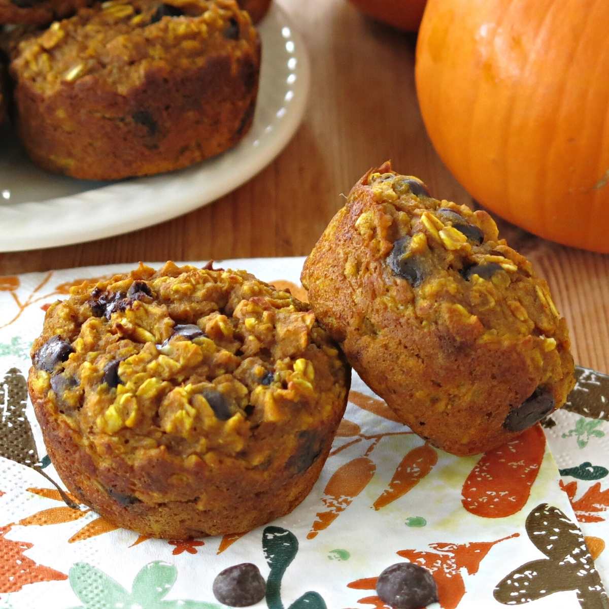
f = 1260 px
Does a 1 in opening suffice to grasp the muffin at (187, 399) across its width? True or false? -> False.
